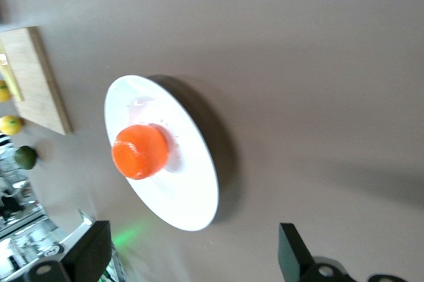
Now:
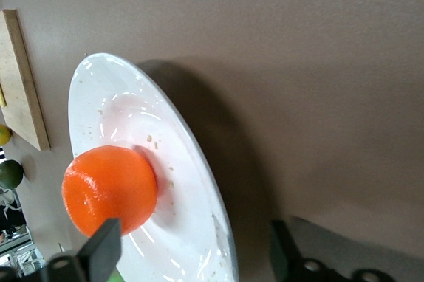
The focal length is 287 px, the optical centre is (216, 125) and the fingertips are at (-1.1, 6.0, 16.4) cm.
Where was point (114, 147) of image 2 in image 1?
[140, 126]
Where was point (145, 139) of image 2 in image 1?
[158, 120]
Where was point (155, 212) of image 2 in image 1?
[168, 163]
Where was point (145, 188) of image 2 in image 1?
[161, 149]
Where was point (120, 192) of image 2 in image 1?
[148, 151]
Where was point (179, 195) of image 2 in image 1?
[182, 152]
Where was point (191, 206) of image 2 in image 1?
[190, 157]
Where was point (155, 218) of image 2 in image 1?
[168, 167]
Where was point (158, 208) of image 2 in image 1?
[168, 161]
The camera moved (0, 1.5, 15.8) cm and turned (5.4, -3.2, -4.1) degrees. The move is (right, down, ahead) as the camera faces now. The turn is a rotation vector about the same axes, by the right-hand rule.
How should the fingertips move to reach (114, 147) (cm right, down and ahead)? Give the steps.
In image 1: (140, 126)
Lens distortion: small
With the camera's turn undone = (140, 126) rotated by (-5.4, 3.2, 4.1) degrees = (156, 148)
Parallax in x = 156 − 114 = 42 px
Pixels from centre = 156 − 216 = -60 px
Depth = (focal length × move right − pixels from centre × move ahead) / parallax = (287 × 0 − (-60) × 15.8) / 42 = (0 − (-948)) / 42 = 948 / 42 = 22.6 cm
Right of the camera = (x − centre x) × depth / focal length = (114 − 216) × 22.6 / 287 = -8.0 cm
Down from the camera = (y − centre y) × depth / focal length = (147 − 125) × 22.6 / 287 = 1.7 cm
Offset = (right, down, depth) − fingertips = (-8.0, 1.7, 22.6) − (-1.1, 6.0, 16.4) = (-6.9, -4.3, 6.2) cm
Between the fingers? no
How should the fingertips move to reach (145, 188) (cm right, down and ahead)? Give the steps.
In image 1: (161, 149)
Lens distortion: small, but the parallax is too slight for a reliable depth
Estimated depth ≈ 21.0 cm
Right of the camera = (x − centre x) × depth / focal length = (145 − 216) × 21.0 / 287 = -5.2 cm
Down from the camera = (y − centre y) × depth / focal length = (188 − 125) × 21.0 / 287 = 4.6 cm
Offset = (right, down, depth) − fingertips = (-5.2, 4.6, 21.0) − (-1.1, 6.0, 16.4) = (-4.1, -1.4, 4.6) cm
Between the fingers? no
